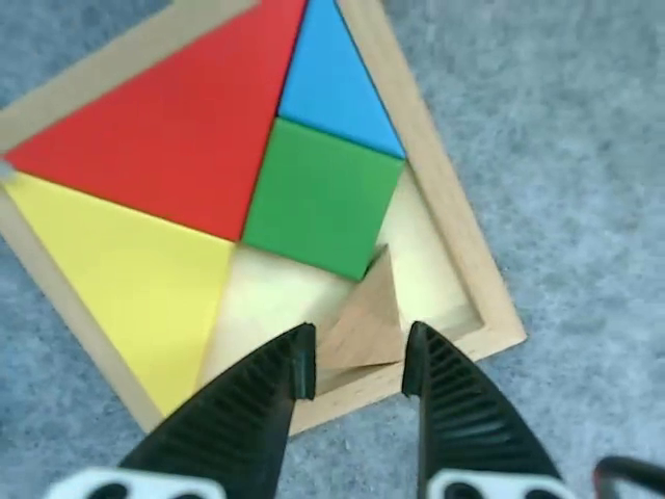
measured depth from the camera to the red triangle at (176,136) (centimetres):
12.2
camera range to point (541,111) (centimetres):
12.6
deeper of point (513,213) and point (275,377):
point (513,213)
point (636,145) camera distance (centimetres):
12.7
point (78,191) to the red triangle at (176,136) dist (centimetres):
3.2
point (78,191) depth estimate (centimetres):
12.8
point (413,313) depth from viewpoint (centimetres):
13.9
